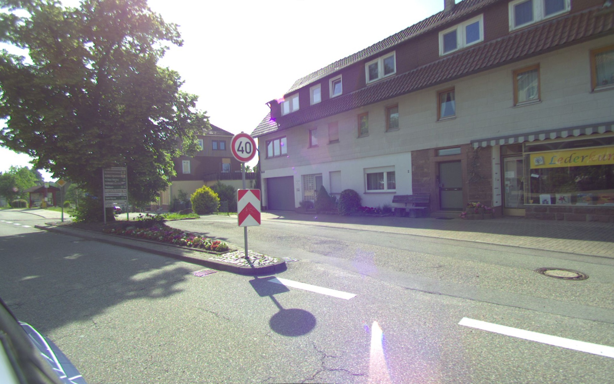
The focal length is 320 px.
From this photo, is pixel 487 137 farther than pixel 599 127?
Yes

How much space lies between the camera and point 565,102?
1010cm

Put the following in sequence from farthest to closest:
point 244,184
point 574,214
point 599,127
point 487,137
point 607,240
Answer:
point 244,184
point 487,137
point 574,214
point 599,127
point 607,240

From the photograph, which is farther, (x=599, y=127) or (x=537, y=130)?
(x=537, y=130)

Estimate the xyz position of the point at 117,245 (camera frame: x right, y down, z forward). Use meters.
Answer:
(-5.68, 1.63, 9.82)

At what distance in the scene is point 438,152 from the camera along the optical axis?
13.7m

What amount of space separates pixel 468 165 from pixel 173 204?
110 feet

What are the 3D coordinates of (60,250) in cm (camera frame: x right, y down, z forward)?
(-747, 177, 986)

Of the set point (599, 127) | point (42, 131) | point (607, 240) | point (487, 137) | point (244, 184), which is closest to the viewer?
point (607, 240)

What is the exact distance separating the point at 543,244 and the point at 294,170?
15.5 meters

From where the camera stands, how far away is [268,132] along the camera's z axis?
22.7 meters

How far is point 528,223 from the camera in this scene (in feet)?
33.6

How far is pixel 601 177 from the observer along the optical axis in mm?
15854

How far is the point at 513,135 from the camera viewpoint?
1113 cm

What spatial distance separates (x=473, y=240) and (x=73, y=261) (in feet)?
33.4

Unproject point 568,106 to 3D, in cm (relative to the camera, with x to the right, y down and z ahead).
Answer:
(837, -257, 1003)

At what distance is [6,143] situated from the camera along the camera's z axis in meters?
15.3

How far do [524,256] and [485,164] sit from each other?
6.46m

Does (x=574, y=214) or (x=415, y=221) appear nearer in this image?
(x=574, y=214)

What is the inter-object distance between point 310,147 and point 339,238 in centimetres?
1096

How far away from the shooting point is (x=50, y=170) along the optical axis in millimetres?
17387

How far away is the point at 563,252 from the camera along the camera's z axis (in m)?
6.56

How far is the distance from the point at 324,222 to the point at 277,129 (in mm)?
9142
